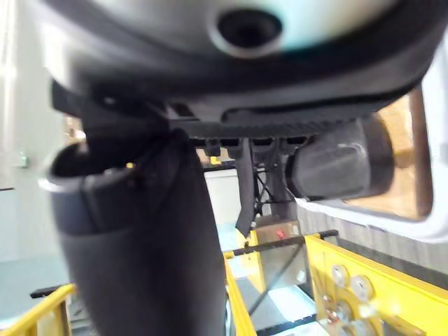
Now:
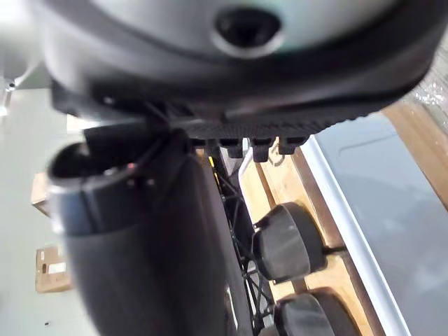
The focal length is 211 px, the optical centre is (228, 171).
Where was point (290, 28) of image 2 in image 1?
moved
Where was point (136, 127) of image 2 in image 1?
on the gripper
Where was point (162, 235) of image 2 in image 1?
on the gripper
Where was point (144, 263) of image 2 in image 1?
on the gripper
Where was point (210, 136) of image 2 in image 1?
on the gripper
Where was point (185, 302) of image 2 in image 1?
on the gripper
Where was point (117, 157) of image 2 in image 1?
on the gripper
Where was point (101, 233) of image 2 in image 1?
on the gripper
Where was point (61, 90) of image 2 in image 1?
on the gripper
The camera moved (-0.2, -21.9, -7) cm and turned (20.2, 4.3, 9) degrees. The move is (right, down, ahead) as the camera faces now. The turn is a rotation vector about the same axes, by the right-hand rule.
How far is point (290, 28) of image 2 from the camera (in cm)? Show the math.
Match in image 1: it moved, so can't triangulate
Estimated depth ≈ 4.5 cm
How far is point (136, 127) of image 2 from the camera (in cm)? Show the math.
Match in image 1: it moves with the camera, so can't triangulate
Estimated depth ≈ 5.2 cm
